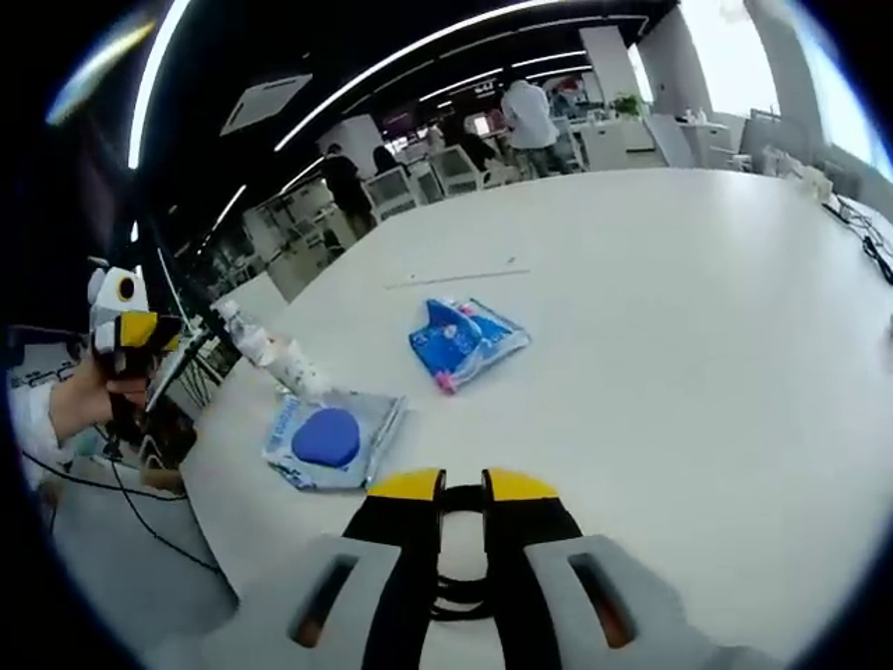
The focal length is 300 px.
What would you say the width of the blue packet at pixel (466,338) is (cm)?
11.1
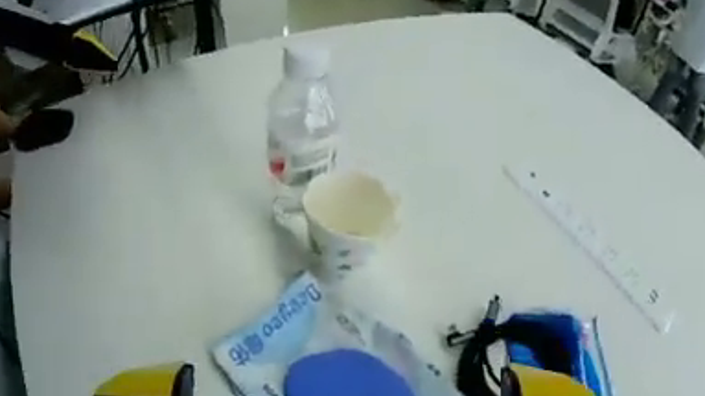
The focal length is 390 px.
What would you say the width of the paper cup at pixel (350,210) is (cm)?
6.6
